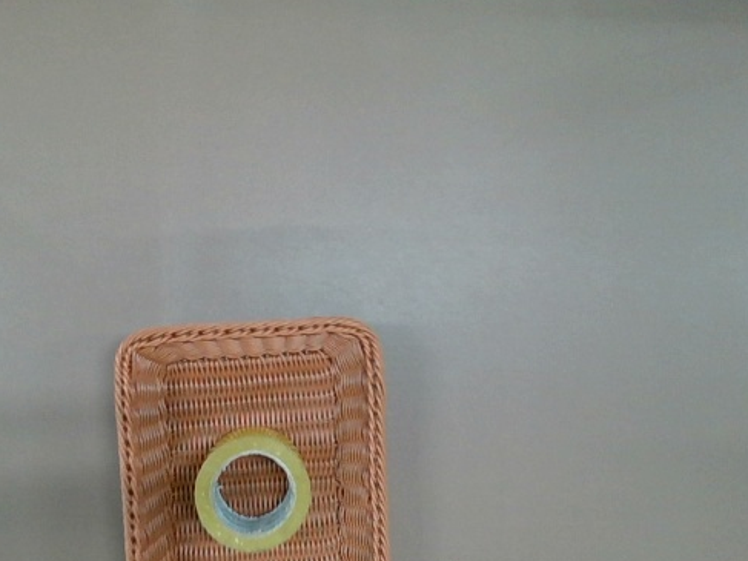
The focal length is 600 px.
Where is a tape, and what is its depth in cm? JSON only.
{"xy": [234, 529], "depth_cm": 57.1}
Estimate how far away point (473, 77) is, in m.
0.594
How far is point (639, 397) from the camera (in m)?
0.617
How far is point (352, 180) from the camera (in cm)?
59.5
